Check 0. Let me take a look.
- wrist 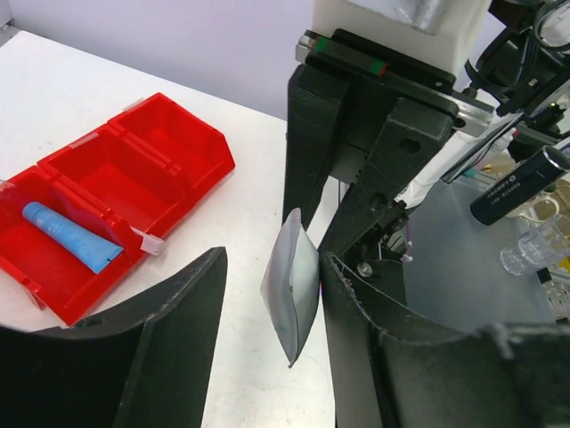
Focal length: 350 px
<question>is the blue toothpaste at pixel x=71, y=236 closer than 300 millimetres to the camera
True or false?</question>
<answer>false</answer>
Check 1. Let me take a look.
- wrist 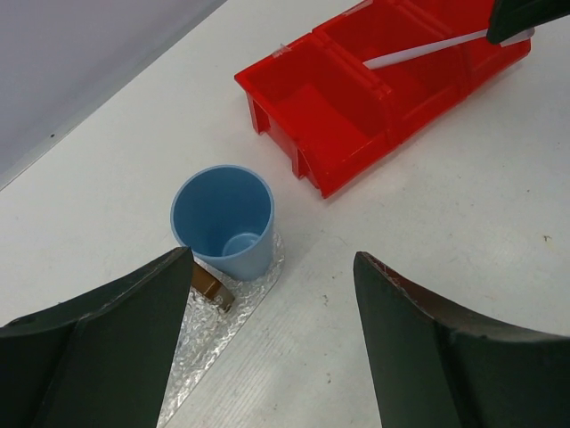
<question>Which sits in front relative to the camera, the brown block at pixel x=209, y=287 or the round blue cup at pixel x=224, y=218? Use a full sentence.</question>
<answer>Of the brown block at pixel x=209, y=287 and the round blue cup at pixel x=224, y=218, the shallower in depth is the brown block.</answer>
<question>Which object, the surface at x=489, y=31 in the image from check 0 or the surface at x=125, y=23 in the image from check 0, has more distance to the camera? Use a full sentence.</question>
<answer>Between the surface at x=489, y=31 in the image from check 0 and the surface at x=125, y=23 in the image from check 0, the more distant from the lens is the surface at x=125, y=23 in the image from check 0.</answer>
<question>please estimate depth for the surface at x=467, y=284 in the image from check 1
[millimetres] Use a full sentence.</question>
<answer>Along the camera's viewing axis, the surface at x=467, y=284 in the image from check 1 is 382 millimetres out.</answer>
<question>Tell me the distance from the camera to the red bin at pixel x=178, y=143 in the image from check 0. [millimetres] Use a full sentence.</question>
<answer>In camera coordinates, the red bin at pixel x=178, y=143 in the image from check 0 has a depth of 660 millimetres.</answer>
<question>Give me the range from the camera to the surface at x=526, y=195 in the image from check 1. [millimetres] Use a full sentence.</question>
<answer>In camera coordinates, the surface at x=526, y=195 in the image from check 1 has a depth of 419 millimetres.</answer>
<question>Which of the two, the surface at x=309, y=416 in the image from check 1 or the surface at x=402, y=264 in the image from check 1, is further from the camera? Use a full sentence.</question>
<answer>Of the surface at x=309, y=416 in the image from check 1 and the surface at x=402, y=264 in the image from check 1, the more remote from the camera is the surface at x=402, y=264 in the image from check 1.</answer>
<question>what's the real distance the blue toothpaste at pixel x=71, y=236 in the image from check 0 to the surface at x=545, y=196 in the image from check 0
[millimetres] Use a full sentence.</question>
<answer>The vector from the blue toothpaste at pixel x=71, y=236 in the image from check 0 to the surface at x=545, y=196 in the image from check 0 has a length of 980 millimetres.</answer>
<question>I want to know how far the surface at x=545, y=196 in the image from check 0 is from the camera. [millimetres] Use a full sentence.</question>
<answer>Seen from the camera, the surface at x=545, y=196 in the image from check 0 lies at a depth of 826 millimetres.</answer>
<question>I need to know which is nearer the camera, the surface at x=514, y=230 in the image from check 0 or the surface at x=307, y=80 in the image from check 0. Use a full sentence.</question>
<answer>From the camera's viewpoint, the closer of the surface at x=514, y=230 in the image from check 0 and the surface at x=307, y=80 in the image from check 0 is the surface at x=307, y=80 in the image from check 0.</answer>
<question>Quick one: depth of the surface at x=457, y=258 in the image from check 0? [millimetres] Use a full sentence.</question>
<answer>The distance between the camera and the surface at x=457, y=258 in the image from check 0 comes out to 751 millimetres.</answer>
